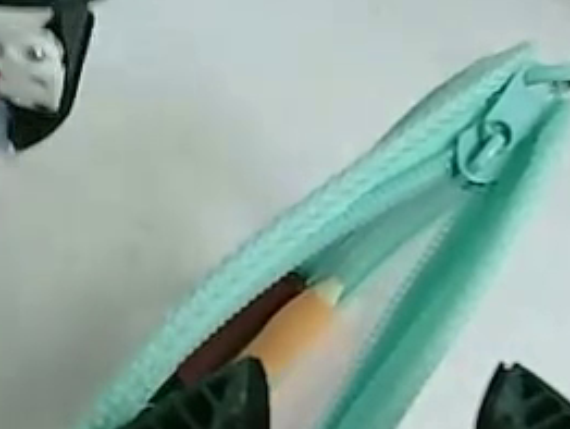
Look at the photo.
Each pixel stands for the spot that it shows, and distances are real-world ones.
spatial distance point (18, 114) to point (35, 112): 0.5 centimetres.
point (551, 284) depth estimate: 38.0 centimetres.
closest to lens, point (35, 112) or point (471, 332): Point (35, 112).
less depth (point (18, 114) vs point (72, 249)): Point (18, 114).
point (551, 284) to point (277, 197) straight line: 11.3 centimetres.
more remote of point (277, 197) and point (5, 395): Point (277, 197).
